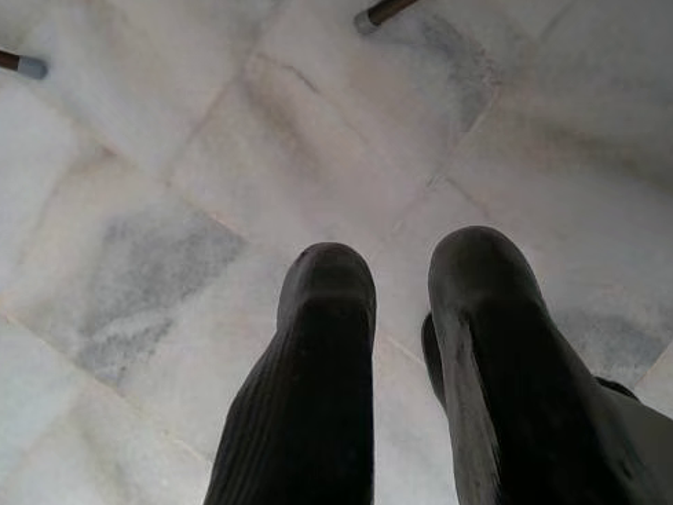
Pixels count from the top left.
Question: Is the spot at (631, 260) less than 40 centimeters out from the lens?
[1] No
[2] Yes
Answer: 1

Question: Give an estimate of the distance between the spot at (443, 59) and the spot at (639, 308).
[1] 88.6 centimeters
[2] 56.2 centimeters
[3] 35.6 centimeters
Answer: 3

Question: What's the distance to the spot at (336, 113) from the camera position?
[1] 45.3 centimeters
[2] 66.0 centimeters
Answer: 2

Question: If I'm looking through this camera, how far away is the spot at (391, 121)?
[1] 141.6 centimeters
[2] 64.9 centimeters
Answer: 2

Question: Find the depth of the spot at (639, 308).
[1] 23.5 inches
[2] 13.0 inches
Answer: 1

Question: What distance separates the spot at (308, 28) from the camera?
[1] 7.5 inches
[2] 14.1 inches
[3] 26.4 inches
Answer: 3

